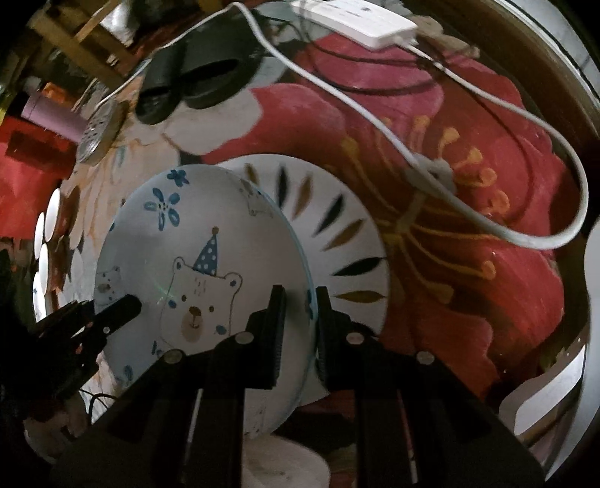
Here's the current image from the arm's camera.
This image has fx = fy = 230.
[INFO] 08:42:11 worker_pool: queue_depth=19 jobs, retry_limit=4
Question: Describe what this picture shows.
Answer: A dark gripper is holding a plate with a cartoon bear on it, next to another plate with a leaf pattern, above a surface with a large red flower design and a white cable.

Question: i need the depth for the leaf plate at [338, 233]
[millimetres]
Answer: 161 mm

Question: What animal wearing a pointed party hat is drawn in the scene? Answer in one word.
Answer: Bear

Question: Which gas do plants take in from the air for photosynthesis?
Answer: Carbon dioxide

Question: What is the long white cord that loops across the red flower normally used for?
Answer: It is normally used to carry electricity to devices.

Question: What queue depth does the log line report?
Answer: The log line reports a queue depth of 19 jobs.

